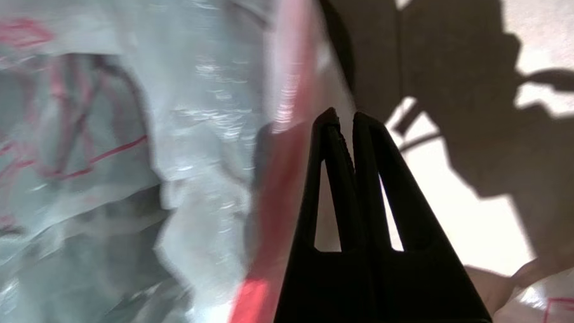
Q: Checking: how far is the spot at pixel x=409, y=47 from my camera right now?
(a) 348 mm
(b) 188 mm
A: a
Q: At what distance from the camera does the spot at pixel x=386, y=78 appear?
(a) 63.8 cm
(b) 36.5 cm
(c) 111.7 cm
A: b
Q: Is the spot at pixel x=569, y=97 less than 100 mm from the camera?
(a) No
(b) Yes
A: a
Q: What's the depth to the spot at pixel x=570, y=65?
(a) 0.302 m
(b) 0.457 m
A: a
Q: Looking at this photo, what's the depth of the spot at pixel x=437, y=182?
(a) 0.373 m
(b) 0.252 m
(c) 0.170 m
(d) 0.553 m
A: a
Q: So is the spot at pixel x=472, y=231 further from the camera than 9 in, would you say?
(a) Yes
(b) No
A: a
